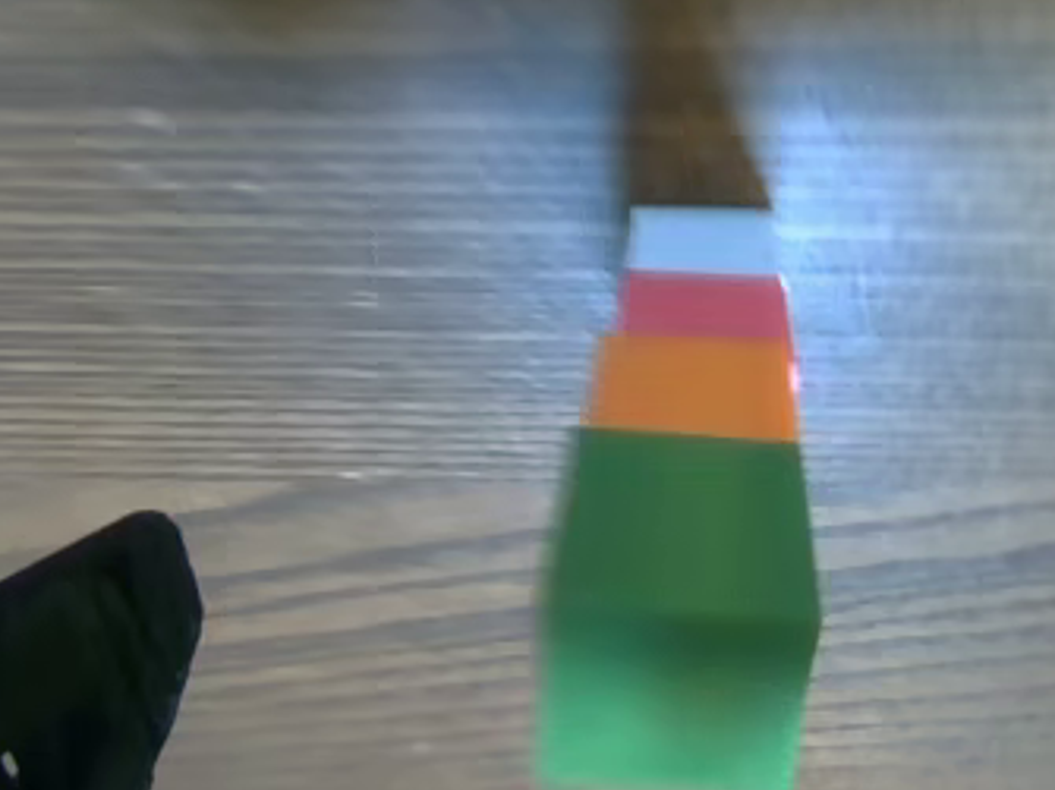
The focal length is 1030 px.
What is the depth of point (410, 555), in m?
0.23
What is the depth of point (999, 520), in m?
0.22
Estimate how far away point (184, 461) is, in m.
0.21
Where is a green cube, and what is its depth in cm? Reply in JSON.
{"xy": [684, 590], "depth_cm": 9.5}
